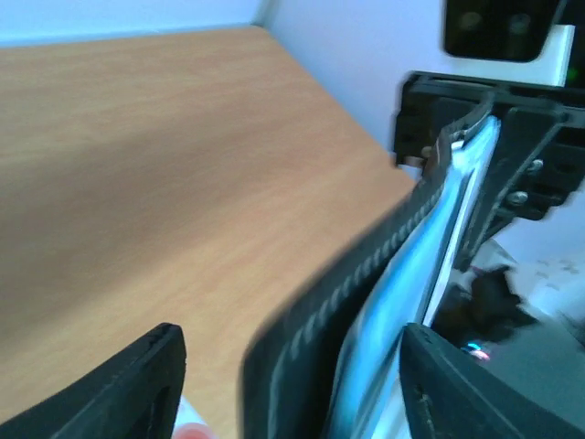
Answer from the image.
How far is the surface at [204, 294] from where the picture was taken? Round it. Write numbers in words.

forty-four centimetres

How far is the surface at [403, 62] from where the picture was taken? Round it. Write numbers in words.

seventy-three centimetres

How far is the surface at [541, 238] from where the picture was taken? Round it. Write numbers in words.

seventy-three centimetres

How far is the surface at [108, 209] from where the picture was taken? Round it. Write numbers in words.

forty-four centimetres

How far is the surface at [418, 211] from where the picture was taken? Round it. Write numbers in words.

nine centimetres

